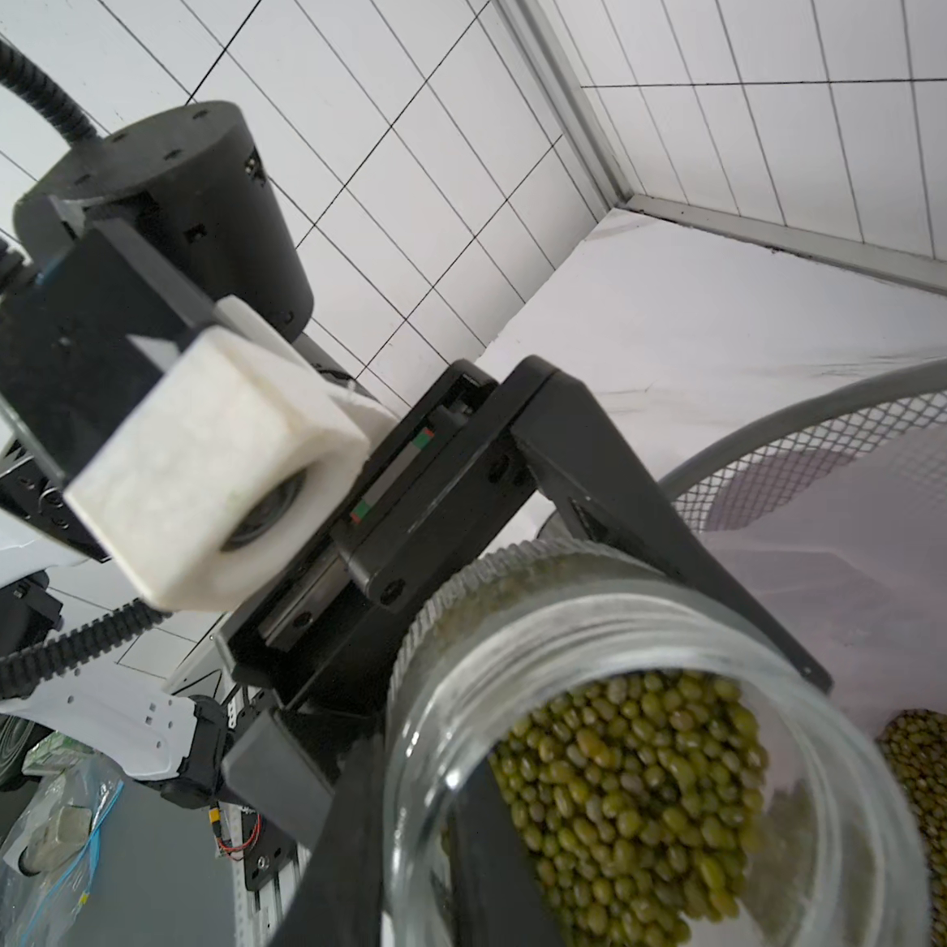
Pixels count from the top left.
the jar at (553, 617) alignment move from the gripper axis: 2.1 cm right, then 2.9 cm up
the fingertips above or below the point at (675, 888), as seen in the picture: above
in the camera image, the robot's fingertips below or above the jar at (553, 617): below
